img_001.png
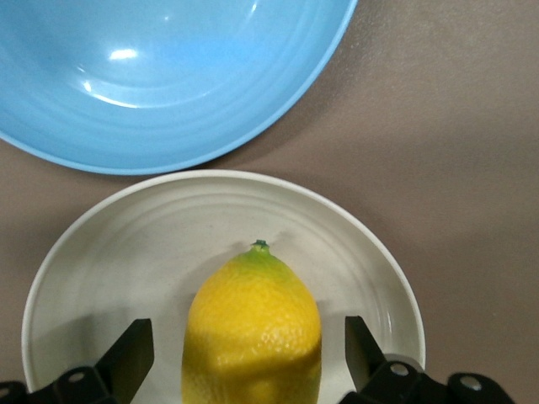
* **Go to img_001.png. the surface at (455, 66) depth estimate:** 15 centimeters
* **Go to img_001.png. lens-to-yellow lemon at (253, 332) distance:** 12 centimeters
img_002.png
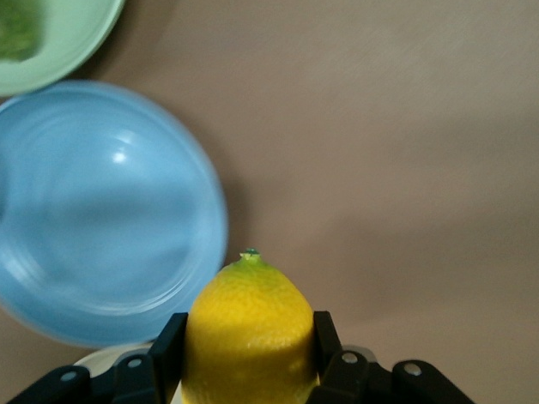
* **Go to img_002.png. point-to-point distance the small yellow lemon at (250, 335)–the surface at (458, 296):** 23 centimeters
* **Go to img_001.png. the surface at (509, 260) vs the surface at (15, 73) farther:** the surface at (509, 260)
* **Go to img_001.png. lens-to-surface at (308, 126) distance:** 16 centimeters
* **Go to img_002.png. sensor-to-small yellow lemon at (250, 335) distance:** 12 centimeters
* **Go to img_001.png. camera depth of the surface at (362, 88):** 15 centimeters
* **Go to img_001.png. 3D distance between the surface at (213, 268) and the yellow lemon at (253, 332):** 5 centimeters
